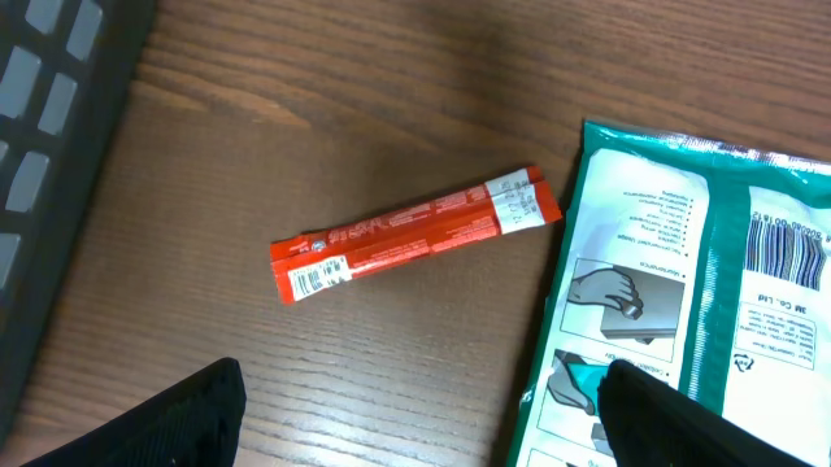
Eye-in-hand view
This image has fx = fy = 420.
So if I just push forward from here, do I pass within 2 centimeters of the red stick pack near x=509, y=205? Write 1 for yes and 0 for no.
0
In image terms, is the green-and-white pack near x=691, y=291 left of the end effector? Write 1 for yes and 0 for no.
0
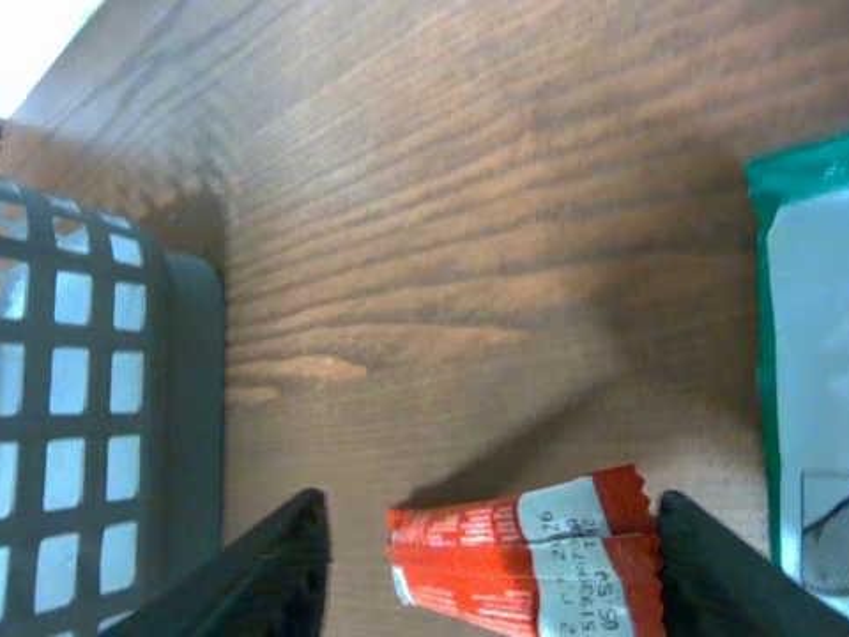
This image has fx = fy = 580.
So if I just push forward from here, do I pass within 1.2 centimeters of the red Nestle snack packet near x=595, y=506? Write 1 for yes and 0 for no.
0
